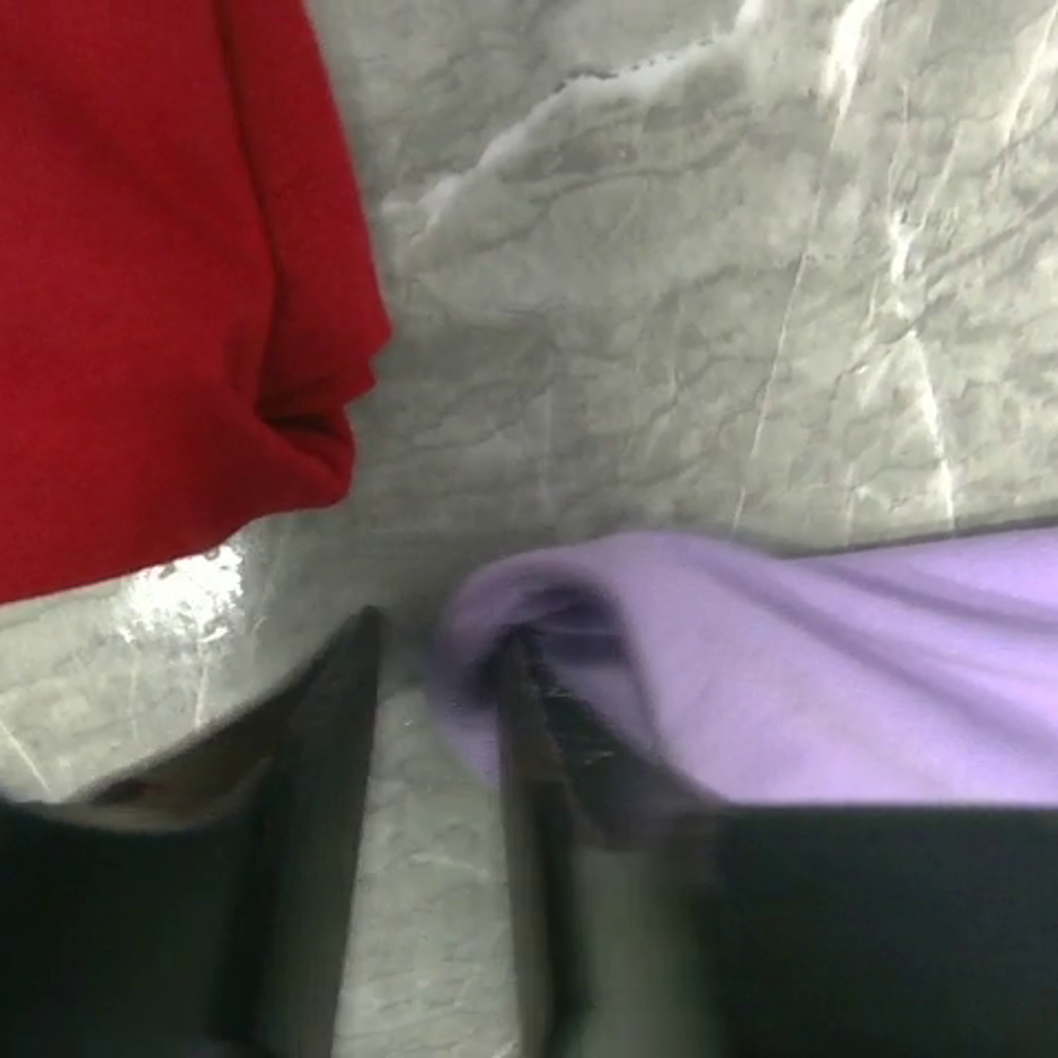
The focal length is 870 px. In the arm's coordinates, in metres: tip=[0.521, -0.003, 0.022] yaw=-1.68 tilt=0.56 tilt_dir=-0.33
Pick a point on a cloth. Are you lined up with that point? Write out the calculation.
Cloth: pixel (80, 318)
Where the gripper would land: (434, 625)
Gap right in the image ≈ -0.043 m
Gap up in the image ≈ 0.057 m
Image right, in the arm's axes = (cos(yaw), sin(yaw)) = (cos(-1.68), sin(-1.68)) = (-0.109, -0.994)
Image up, in the arm's axes = (-sin(yaw), cos(yaw)) = (0.994, -0.109)
Move = gap right * image right + gap up * image up = -0.043 * (-0.109, -0.994) + 0.057 * (0.994, -0.109) = (0.061, 0.037) m
Goal = tip + move = (0.521, -0.003) + (0.061, 0.037) = (0.582, 0.034) m
Distance to move = sqrt(0.061^2 + 0.037^2) = 0.071 m
Lined up (within 0.02 m)? 0.071 >= 0.02, so no
